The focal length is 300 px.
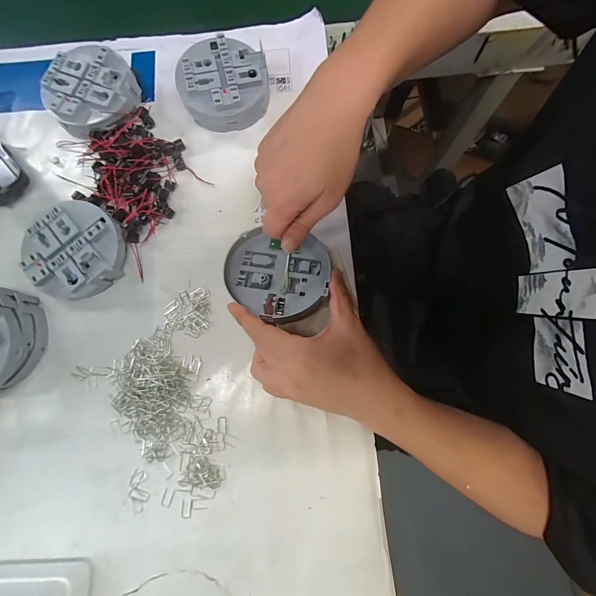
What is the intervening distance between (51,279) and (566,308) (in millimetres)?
464

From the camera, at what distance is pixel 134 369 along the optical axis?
11.75 inches

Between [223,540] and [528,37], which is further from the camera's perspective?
[528,37]

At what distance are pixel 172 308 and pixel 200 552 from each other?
0.749 feet

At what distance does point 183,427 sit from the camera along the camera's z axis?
0.294 metres

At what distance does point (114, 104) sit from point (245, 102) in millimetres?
148

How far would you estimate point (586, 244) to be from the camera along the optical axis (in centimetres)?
21.8

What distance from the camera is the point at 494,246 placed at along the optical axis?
1.183 feet

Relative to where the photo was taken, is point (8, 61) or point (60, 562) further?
point (8, 61)

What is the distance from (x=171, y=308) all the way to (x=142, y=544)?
0.217 m

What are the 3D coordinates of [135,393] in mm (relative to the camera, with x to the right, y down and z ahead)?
(-157, 93, 292)

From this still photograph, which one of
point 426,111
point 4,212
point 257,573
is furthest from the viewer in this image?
point 426,111

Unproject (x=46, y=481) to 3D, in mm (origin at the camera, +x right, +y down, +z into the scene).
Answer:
(-242, 176, 290)

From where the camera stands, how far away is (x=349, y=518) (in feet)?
0.900

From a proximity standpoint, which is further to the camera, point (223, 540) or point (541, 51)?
point (541, 51)

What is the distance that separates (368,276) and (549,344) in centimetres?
21.0

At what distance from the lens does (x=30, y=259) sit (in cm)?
30.9

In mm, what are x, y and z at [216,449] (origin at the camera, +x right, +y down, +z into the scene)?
(-79, 146, 291)

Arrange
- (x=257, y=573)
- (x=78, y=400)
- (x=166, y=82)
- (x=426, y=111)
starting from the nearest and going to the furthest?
(x=257, y=573)
(x=78, y=400)
(x=166, y=82)
(x=426, y=111)

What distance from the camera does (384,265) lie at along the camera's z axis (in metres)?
0.408

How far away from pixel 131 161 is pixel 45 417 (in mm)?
282

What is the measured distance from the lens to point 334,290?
0.941ft

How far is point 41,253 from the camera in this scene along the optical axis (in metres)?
0.310
